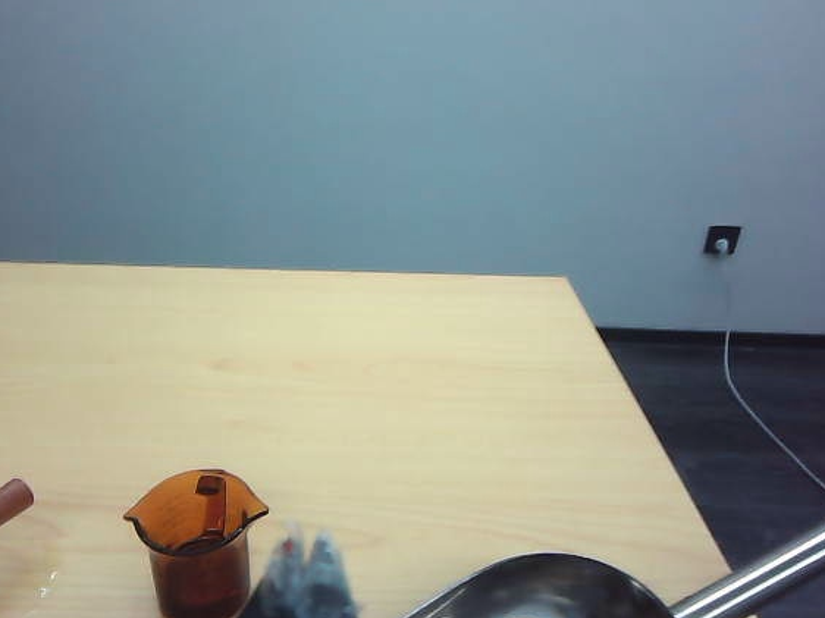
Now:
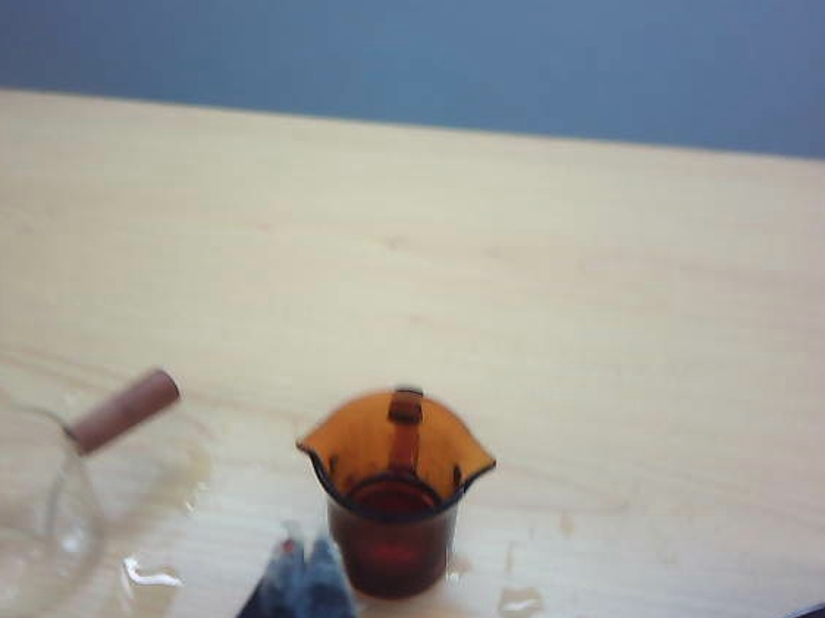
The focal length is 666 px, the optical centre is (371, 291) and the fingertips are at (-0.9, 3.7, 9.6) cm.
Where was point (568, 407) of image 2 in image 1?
[346, 476]
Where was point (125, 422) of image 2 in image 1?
out of view
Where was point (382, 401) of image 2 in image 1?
[192, 479]
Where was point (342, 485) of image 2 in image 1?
[163, 543]
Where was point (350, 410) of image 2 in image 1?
[166, 487]
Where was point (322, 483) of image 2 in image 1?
[145, 543]
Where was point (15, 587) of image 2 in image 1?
out of view
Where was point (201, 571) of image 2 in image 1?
out of view
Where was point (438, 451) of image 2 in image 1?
[233, 510]
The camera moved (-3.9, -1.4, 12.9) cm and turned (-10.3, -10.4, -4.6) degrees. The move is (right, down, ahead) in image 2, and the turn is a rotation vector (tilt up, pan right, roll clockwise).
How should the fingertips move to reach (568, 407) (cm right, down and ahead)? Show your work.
Match in image 1: (346, 476)
Lens distortion: small
Corrected for the turn = (346, 476) rotated by (10.3, 10.4, 4.6) degrees = (457, 355)
Shift in x = 457 − 568 = -111 px
Pixels from centre = 457 − 371 = 86 px
Depth = (focal length × move right − pixels from centre × move ahead) ÷ shift = (666 × (-3.9) − 86 × 12.9) ÷ (-111) = (-2597.4 − 1109.4) ÷ (-111) = -3706.8 ÷ (-111) = 33.4 cm
Right of the camera = (x − centre x) × depth ÷ focal length = (568 − 371) × 33.4 ÷ 666 = 9.9 cm
Down from the camera = (y − centre y) × depth ÷ focal length = (407 − 291) × 33.4 ÷ 666 = 5.8 cm
Offset = (right, down, depth) − fingertips = (9.9, 5.8, 33.4) − (-0.9, 3.7, 9.6) = (10.8, 2.1, 23.8) cm
Between the fingers? no
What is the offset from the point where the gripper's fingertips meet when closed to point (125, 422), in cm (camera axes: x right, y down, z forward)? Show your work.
Match in image 1: out of view, so can't triangulate
Depth ≈ 28.0 cm
Right of the camera = (x − centre x) × depth ÷ focal length = (125 − 371) × 28.0 ÷ 666 = -10.3 cm
Down from the camera = (y − centre y) × depth ÷ focal length = (422 − 291) × 28.0 ÷ 666 = 5.5 cm
Offset = (right, down, depth) − fingertips = (-10.3, 5.5, 28.0) − (-0.9, 3.7, 9.6) = (-9.4, 1.8, 18.4) cm
Between the fingers? no
